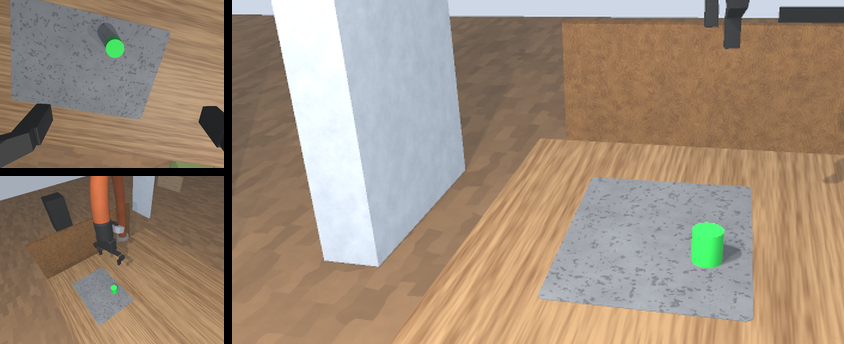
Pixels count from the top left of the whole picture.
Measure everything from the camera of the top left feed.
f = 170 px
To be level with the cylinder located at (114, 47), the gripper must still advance 8 in.
